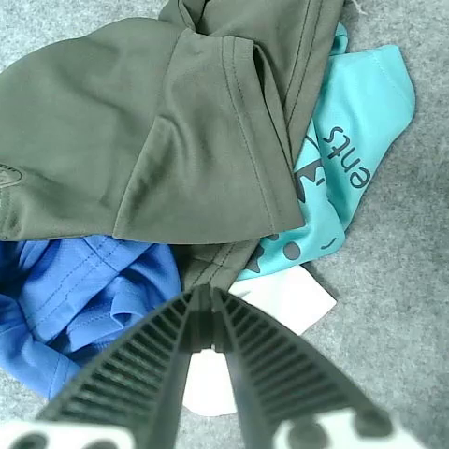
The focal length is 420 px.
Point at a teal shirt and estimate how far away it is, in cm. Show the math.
Location: (351, 158)
Edge pixels: (298, 264), (385, 46)
Apparent span = √((385 - 298)² + (264 - 46)²) = 235 px
Real span ≈ 14.3 cm
Distance = focal length · real span / apparent span = 420 · 14.3 / 235 = 25.6 cm
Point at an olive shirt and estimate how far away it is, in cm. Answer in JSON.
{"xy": [125, 141], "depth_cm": 24.4}
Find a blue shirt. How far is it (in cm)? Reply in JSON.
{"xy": [50, 291], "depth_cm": 22.8}
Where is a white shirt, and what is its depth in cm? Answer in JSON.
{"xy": [284, 300], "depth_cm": 25.9}
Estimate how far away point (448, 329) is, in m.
0.260
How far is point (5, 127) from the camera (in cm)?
24.3
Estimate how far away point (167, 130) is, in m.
0.246
